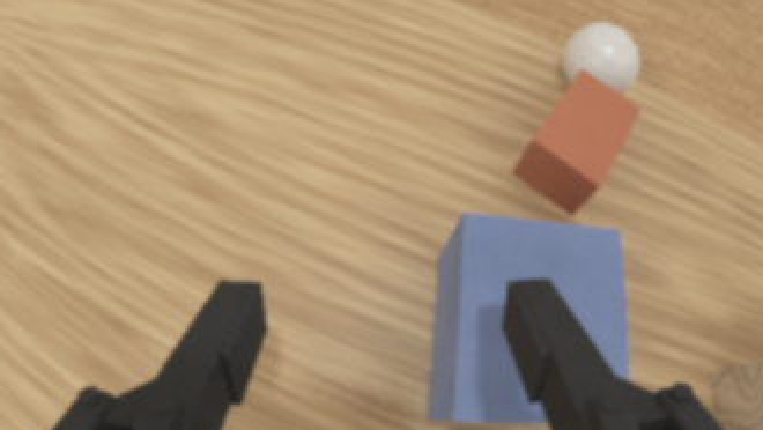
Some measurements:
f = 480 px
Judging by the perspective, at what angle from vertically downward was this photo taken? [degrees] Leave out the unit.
24
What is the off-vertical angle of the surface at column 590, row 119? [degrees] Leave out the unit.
90
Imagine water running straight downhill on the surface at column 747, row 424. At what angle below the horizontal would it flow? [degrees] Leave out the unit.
90
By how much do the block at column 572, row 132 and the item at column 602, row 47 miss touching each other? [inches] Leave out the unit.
0.2
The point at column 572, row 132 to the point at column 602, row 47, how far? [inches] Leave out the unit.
2.3
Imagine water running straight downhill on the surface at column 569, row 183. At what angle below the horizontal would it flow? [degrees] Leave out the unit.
89
